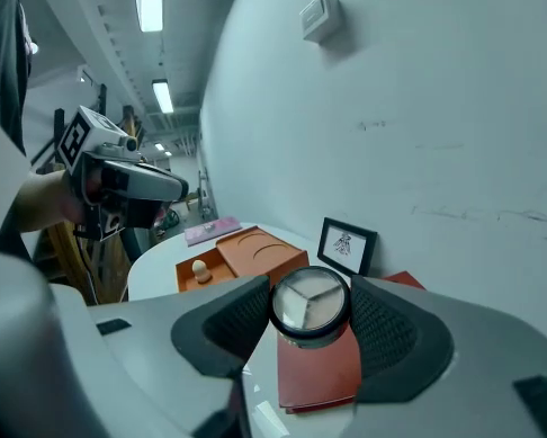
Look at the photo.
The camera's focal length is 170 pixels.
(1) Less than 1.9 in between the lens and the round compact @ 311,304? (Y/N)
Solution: N
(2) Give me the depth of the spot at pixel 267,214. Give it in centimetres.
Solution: 85.0 cm
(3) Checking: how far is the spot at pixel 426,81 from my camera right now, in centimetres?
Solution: 12.9 cm
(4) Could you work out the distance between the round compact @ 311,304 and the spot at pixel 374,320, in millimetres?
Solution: 37 mm
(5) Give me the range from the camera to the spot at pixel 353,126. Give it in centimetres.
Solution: 27.4 cm
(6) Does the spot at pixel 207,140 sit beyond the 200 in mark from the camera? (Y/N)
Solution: N
